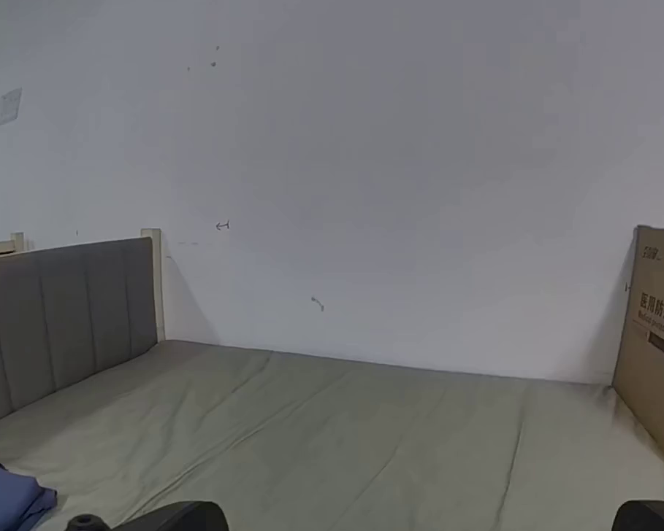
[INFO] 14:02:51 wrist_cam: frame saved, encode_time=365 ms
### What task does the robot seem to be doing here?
Possibly handling folded cloth

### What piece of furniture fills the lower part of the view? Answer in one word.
Bed

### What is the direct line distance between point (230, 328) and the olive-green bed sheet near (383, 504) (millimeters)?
915

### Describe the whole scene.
A bed with a plain grey-green sheet stands against a bare, pale wall that has a few small marks on it. A grey padded headboard is on the left, with some folded blue cloth near the lower left corner, and a cardboard box stands on the right. Dark parts of what looks like the gripper show along the bottom edge.

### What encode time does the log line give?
365 ms

